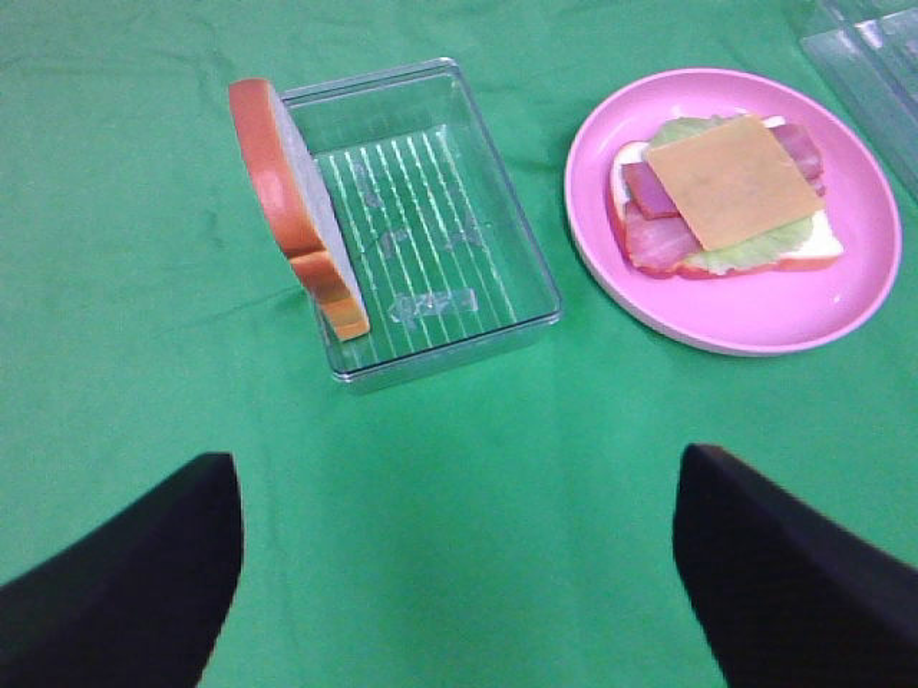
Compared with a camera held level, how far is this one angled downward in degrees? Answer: 68
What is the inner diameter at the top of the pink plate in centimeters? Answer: 20
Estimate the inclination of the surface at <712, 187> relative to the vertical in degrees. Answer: 88
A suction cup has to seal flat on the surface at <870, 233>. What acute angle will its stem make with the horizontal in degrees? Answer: 38
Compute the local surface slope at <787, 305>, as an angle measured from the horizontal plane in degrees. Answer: 10
